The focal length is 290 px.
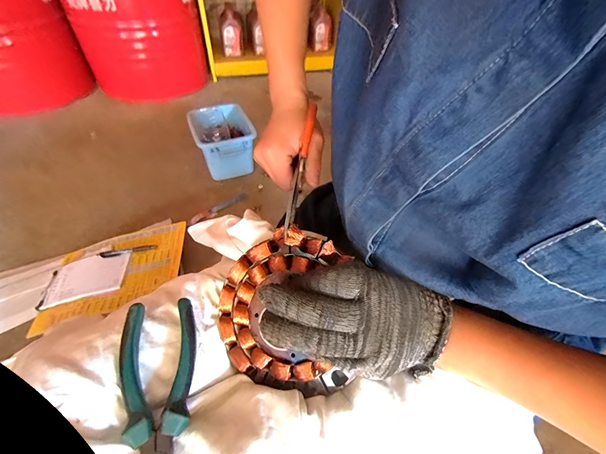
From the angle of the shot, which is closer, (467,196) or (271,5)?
(467,196)

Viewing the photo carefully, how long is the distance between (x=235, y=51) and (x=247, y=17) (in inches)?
9.67

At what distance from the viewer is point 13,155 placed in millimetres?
1033

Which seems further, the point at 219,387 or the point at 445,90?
the point at 219,387

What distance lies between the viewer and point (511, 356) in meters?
0.216

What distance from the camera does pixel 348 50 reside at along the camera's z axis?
23.3 cm

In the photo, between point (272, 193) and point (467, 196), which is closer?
point (467, 196)

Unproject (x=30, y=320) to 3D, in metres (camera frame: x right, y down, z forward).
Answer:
(-0.613, 0.210, 0.660)

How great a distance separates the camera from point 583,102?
0.120 m

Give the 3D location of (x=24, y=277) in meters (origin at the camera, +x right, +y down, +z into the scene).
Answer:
(-0.687, 0.125, 0.724)

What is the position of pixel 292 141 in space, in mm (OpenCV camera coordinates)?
(-11, -97, 331)

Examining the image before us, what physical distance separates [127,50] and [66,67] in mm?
322

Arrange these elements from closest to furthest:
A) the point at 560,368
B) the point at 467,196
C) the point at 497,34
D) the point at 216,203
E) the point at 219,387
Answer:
the point at 497,34 → the point at 467,196 → the point at 560,368 → the point at 219,387 → the point at 216,203

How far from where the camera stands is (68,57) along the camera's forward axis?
1301 mm

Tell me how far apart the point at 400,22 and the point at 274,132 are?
20.2 cm

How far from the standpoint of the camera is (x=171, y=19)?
134.3cm

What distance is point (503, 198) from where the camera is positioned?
161 millimetres

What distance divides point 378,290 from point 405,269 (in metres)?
0.038

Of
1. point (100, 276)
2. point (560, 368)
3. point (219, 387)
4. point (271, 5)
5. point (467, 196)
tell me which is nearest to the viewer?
point (467, 196)

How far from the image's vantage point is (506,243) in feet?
0.523

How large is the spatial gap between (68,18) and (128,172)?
0.753 m

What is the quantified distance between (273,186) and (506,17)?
91.0 cm

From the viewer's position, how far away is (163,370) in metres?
0.246
